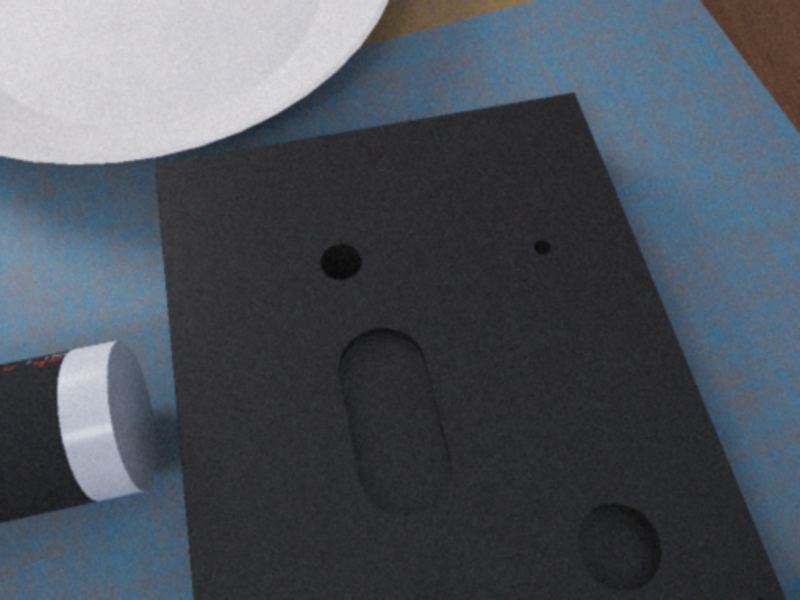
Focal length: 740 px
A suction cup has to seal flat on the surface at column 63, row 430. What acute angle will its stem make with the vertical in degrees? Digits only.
22
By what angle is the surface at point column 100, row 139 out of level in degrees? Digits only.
34
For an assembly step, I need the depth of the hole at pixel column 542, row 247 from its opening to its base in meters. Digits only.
0.007
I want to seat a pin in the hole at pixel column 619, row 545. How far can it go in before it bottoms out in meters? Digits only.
0.008
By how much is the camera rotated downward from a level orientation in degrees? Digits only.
64
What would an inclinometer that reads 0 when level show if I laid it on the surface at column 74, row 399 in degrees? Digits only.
2
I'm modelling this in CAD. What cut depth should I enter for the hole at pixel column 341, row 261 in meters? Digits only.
0.025
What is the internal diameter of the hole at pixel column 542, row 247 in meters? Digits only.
0.006
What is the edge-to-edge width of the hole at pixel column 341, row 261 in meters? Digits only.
0.015
